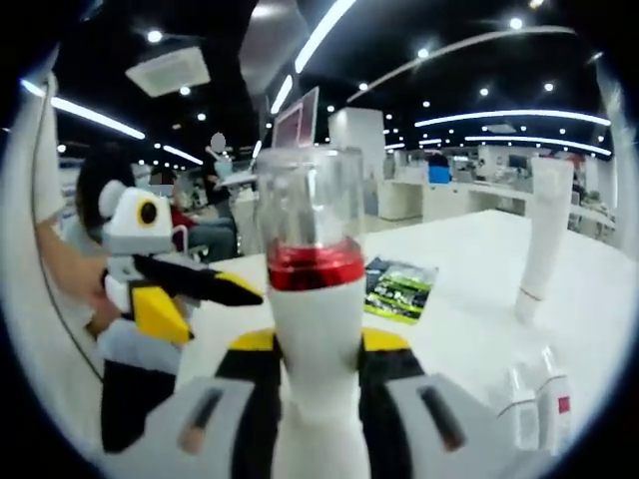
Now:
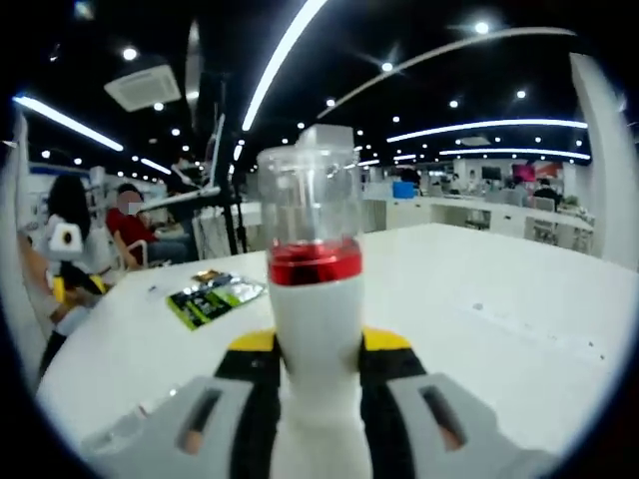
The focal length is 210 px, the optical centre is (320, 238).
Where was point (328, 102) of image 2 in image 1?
[361, 85]
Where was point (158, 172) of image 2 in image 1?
[181, 158]
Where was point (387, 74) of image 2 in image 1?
[419, 61]
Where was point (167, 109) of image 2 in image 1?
[193, 93]
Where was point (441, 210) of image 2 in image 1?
[477, 196]
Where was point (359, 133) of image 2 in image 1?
[388, 117]
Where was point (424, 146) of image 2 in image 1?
[451, 131]
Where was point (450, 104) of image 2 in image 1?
[480, 92]
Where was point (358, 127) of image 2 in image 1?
[388, 111]
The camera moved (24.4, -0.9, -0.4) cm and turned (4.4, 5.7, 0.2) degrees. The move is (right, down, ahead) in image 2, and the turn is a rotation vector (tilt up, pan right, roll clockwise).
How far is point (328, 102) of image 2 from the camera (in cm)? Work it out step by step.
Same point in image 1: (361, 85)
Lens distortion: too large to triangulate
Estimated depth ≈ 340.9 cm
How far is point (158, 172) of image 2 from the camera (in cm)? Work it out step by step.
Same point in image 1: (181, 158)
Lens distortion: too large to triangulate
Estimated depth ≈ 402.9 cm
